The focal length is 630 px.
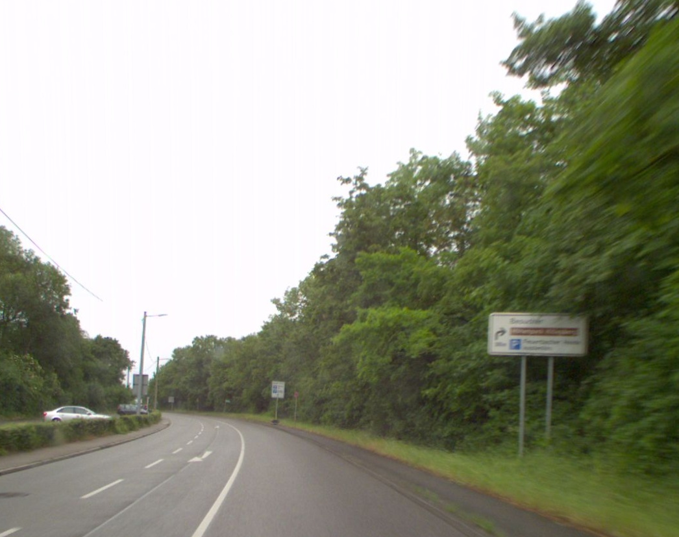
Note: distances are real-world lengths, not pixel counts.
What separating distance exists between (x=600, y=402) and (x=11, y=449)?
16936 millimetres

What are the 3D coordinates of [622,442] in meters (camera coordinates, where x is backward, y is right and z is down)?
(-11.31, 5.02, 3.09)

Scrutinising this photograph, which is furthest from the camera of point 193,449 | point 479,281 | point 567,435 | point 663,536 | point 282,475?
point 193,449

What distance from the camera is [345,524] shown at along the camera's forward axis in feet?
25.7

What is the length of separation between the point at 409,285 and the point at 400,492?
1396cm

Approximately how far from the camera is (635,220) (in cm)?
675

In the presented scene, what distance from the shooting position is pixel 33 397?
5934 centimetres

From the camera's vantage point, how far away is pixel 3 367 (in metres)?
51.3

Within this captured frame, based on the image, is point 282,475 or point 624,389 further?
point 282,475

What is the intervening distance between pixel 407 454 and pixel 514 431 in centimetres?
298

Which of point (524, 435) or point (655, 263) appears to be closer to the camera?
point (655, 263)

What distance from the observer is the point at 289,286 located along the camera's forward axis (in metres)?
76.1

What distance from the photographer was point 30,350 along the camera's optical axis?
72.0 metres

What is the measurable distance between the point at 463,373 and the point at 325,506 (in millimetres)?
9561

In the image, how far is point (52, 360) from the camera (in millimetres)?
74606

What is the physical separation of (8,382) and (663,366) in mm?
52257

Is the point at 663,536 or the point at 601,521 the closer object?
the point at 663,536

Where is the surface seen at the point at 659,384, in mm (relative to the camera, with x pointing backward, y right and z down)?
(-11375, 5556, 2052)

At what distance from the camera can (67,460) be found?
18.4m

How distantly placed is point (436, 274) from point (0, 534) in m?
17.4

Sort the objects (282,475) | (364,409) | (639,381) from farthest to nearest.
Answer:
(364,409), (282,475), (639,381)

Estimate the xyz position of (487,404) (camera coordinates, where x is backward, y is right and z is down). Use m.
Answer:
(-18.15, 4.21, 3.88)

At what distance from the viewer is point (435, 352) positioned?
780 inches
